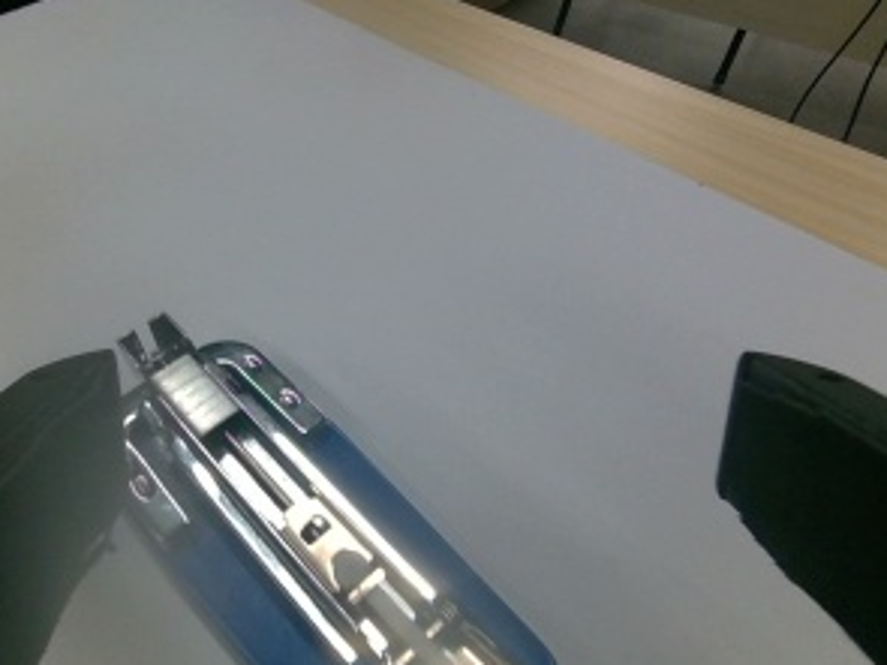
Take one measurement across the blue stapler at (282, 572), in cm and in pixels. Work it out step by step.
True size ≈ 5.3 cm
Endpoints: (219, 633), (382, 477)
Size in pixels = √((382 - 219)² + (633 - 477)²) = 226 px
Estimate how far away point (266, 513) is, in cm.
14.6
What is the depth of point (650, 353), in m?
0.203
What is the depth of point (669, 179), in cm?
25.8
